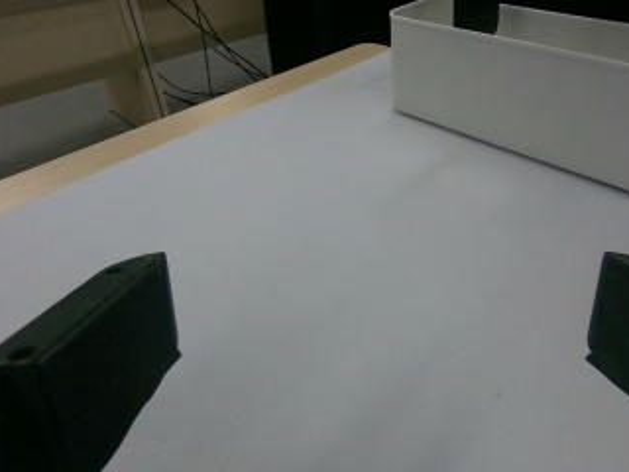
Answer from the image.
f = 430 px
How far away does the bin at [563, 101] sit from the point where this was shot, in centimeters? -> 31.2 cm from the camera.
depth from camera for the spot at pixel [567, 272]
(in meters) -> Looks like 0.262 m.
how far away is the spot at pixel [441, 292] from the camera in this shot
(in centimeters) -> That's 25.6 cm.
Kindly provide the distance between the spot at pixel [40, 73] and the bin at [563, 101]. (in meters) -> Somewhere around 1.586 m.
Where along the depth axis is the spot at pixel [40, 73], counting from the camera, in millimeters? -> That's 1419 mm.
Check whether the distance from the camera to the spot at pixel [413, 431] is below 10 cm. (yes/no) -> No.
